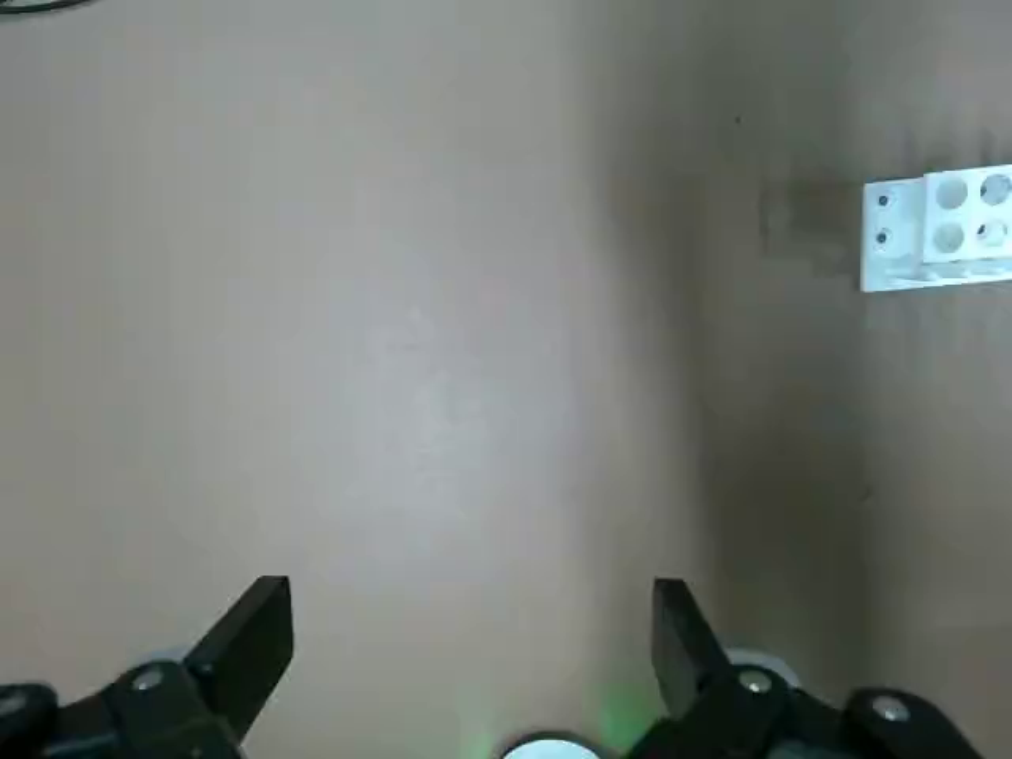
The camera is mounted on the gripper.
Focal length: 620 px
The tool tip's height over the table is 46.3 centimeters.
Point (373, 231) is 0.0 centimeters above the table.
